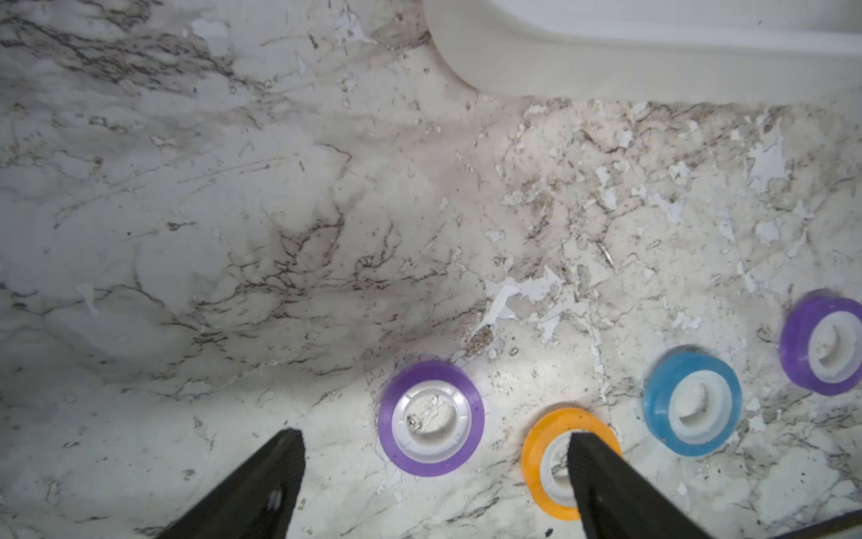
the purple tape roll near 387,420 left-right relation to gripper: Left
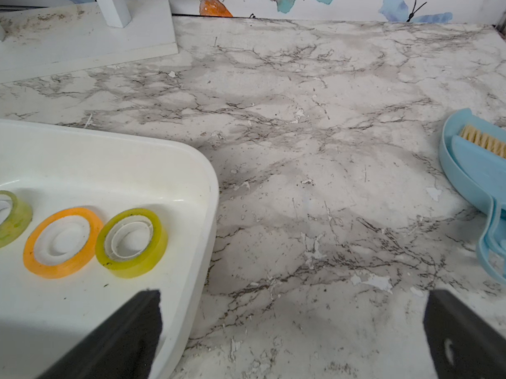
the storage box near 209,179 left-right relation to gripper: Left
